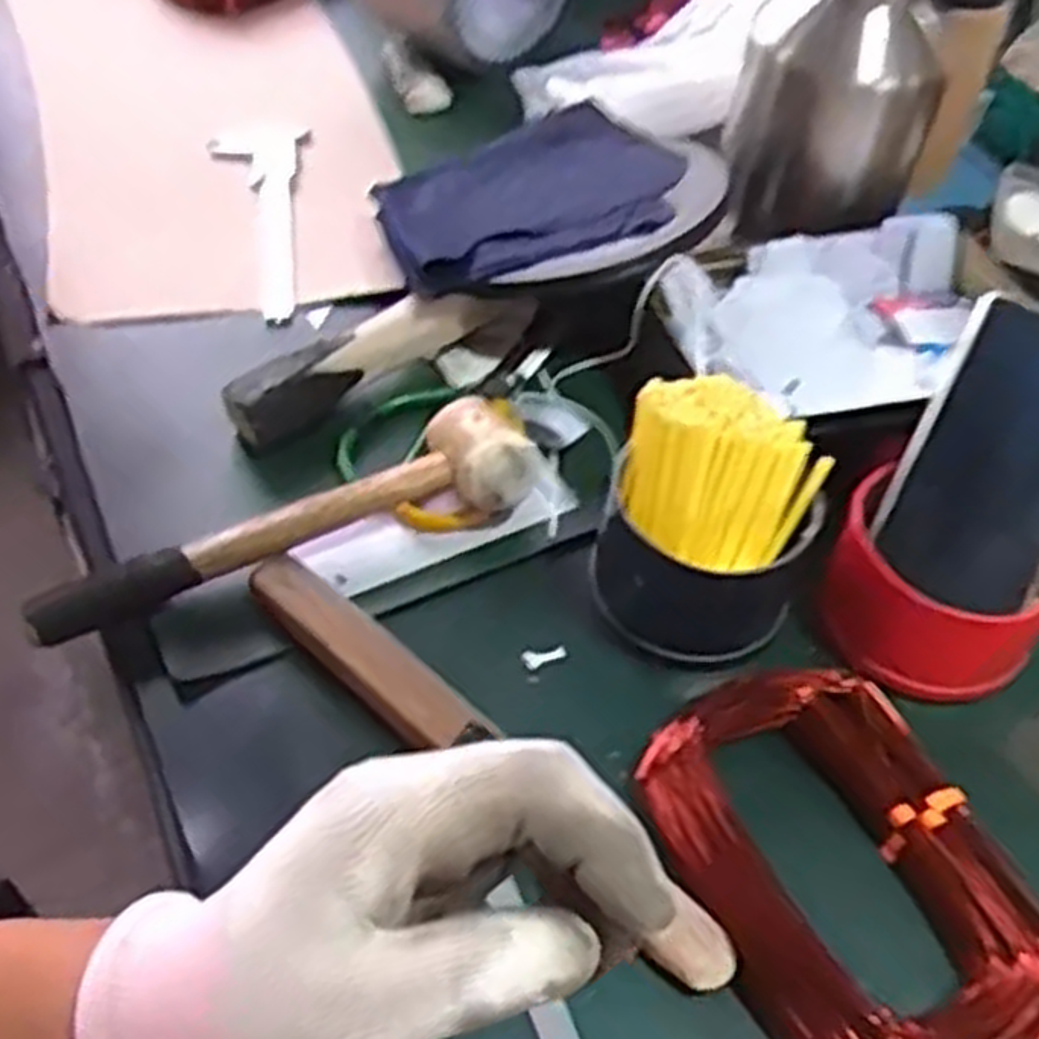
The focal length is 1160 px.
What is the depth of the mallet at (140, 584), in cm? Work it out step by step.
Endpoints: (45, 646), (522, 424)
Real span ≈ 26.1 cm
Apparent span = √((522 - 45)² + (646 - 424)²) = 526 px
Depth = focal length × real span / apparent span = 1160 × 26.1 / 526 = 57.6 cm
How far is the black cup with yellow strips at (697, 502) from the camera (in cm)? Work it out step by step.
Endpoints: (746, 384), (669, 660)
Real span ≈ 13.8 cm
Apparent span = √((746 - 669)² + (660 - 384)²) = 287 px
Depth = focal length × real span / apparent span = 1160 × 13.8 / 287 = 55.8 cm
